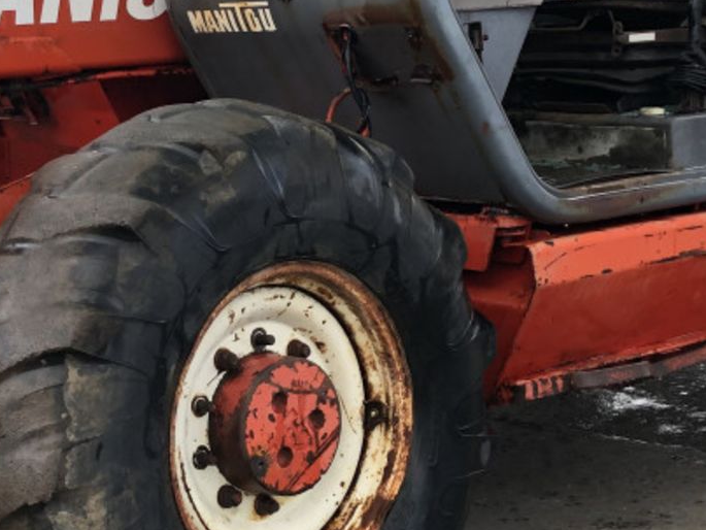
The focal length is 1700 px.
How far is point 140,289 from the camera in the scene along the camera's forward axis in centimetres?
313

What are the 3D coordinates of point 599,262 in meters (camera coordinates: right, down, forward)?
(0.59, -0.01, 4.11)

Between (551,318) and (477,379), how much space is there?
42 centimetres

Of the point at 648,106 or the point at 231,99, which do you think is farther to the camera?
the point at 648,106

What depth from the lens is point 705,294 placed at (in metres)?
4.51

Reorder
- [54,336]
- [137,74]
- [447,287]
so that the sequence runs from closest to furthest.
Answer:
[54,336] → [447,287] → [137,74]

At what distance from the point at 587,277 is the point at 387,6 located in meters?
0.83

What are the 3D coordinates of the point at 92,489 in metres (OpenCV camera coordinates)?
(-0.47, 0.40, 3.04)

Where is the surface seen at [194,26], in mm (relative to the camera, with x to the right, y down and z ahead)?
(-390, -587, 4160)

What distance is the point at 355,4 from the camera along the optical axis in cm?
384

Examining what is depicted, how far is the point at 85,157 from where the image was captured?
3301mm

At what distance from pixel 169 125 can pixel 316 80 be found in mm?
757

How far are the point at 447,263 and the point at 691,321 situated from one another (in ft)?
3.69

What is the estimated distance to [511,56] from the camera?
4145 mm

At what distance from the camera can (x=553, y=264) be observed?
13.2 feet

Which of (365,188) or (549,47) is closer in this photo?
(365,188)

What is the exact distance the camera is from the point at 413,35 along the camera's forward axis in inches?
150

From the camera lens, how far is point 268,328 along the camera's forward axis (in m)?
3.54

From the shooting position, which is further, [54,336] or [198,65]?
[198,65]

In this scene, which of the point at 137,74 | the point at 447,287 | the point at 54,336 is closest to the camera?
the point at 54,336

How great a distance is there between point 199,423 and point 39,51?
1.05 meters

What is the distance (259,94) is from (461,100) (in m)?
0.57

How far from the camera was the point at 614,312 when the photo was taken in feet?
14.0
